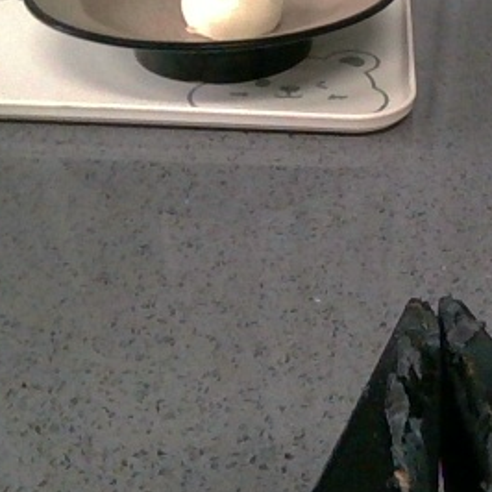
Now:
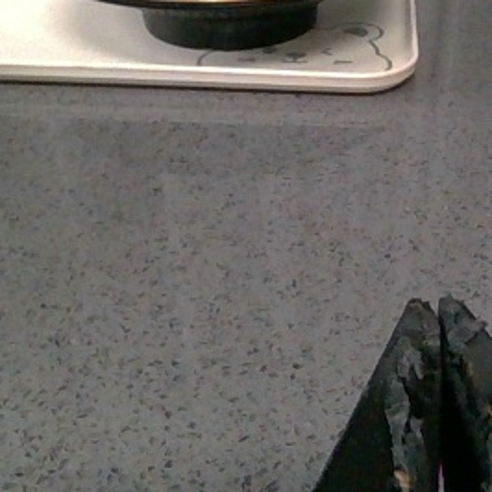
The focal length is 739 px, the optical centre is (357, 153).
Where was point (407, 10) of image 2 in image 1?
[404, 36]
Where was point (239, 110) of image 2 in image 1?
[230, 152]
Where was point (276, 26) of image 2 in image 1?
[269, 59]
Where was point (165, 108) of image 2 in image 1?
[154, 150]
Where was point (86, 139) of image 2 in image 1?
[71, 187]
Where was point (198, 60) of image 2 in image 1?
[189, 94]
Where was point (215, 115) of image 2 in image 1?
[206, 158]
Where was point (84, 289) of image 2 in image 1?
[66, 366]
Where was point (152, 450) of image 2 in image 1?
out of view
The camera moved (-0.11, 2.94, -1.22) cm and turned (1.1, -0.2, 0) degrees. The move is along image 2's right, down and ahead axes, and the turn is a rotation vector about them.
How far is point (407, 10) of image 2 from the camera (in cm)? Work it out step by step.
In image 1: (404, 36)
Lens distortion: small
Corrected for the turn = (404, 36) rotated by (-1.1, 0.2, 0) degrees = (406, 50)
Shift in y = 50 - 10 = 40 px
Pixels from centre = 50 - 153 = -103 px
Depth = (focal length · move down - pixels from centre · move ahead) / shift = (739 · 2.94 - (-103) · (-1.22)) / 40 = (2172.66 - 125.66) / 40 = 2047 / 40 = 51.2 cm
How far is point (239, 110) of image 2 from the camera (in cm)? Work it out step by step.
In image 1: (230, 152)
Lens distortion: small
Corrected for the turn = (230, 152) rotated by (-1.1, 0.2, 0) degrees = (233, 166)
Shift in y = 166 - 110 = 56 px
Pixels from centre = 166 - 153 = 13 px
Depth = (focal length · move down - pixels from centre · move ahead) / shift = (739 · 2.94 - 13 · (-1.22)) / 56 = (2172.66 - (-15.86)) / 56 = 2188.52 / 56 = 39.1 cm
